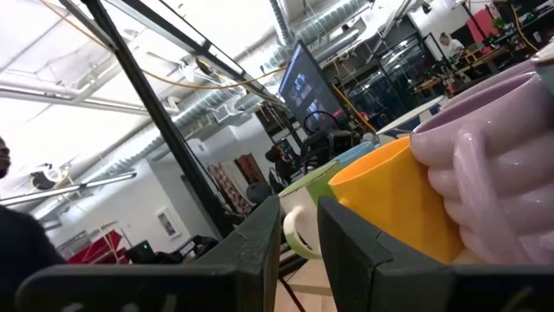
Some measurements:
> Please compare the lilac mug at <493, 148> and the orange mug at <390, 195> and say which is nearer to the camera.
The lilac mug is nearer.
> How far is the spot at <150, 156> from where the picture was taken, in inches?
Depth: 216.2 in.
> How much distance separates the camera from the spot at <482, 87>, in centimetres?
Around 26.8 cm.
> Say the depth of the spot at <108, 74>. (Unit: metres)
3.439 m.
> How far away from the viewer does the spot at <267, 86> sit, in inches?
Roughly 191.8 in from the viewpoint.
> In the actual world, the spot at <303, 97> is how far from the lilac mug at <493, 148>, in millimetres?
It's about 1273 mm.
